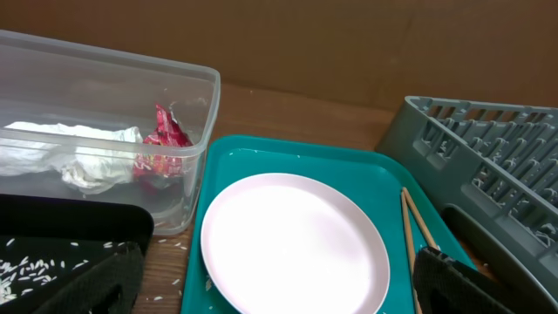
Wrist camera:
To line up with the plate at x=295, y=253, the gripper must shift right.
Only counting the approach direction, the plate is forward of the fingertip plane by 14.2 centimeters.
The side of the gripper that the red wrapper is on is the left.
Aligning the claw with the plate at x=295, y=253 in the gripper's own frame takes 1.6 centimeters right and 13.8 centimeters down.
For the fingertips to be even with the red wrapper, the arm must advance 12.9 centimeters.
